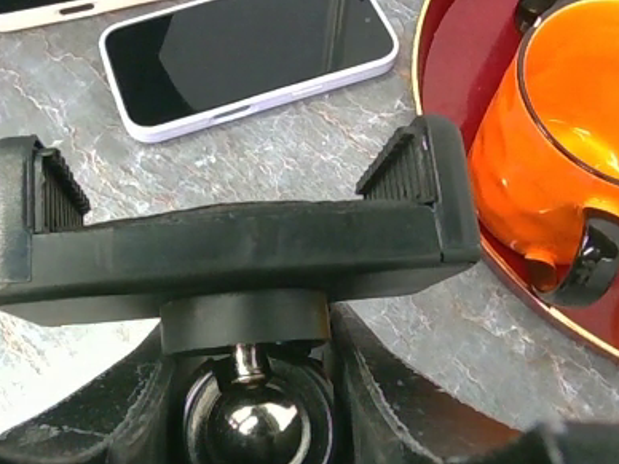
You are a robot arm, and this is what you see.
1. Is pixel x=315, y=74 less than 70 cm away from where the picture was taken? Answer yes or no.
Yes.
